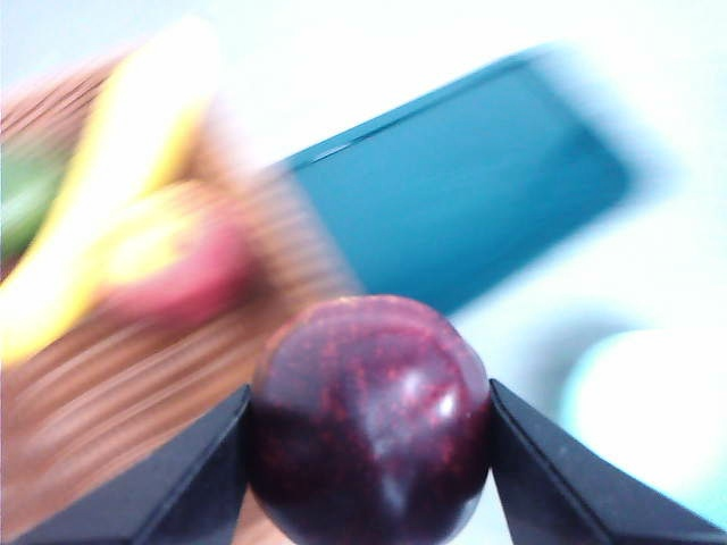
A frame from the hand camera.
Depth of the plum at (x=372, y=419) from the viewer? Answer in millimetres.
93 millimetres
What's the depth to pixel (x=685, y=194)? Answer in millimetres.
399 millimetres
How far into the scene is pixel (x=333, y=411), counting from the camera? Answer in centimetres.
9.4 centimetres
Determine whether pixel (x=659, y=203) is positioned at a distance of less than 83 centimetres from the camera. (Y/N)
Y
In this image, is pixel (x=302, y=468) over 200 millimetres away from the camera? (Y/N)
N
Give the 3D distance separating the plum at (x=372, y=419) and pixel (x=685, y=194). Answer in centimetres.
39.9 centimetres
